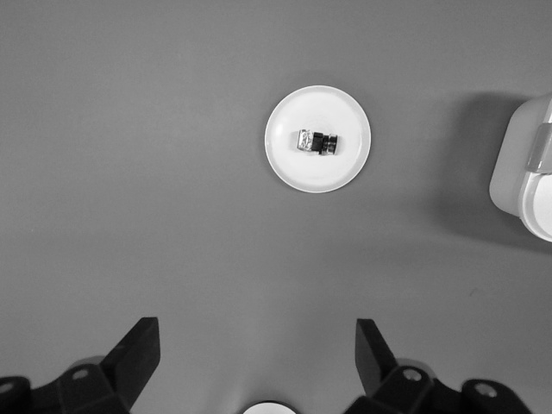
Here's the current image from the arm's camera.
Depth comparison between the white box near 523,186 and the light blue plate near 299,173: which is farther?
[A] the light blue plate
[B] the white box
[A] the light blue plate
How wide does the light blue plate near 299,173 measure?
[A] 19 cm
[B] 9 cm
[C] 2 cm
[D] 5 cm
[A] 19 cm
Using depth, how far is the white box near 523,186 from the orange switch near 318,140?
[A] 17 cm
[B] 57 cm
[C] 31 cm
[C] 31 cm
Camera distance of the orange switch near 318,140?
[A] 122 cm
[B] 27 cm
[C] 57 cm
[C] 57 cm
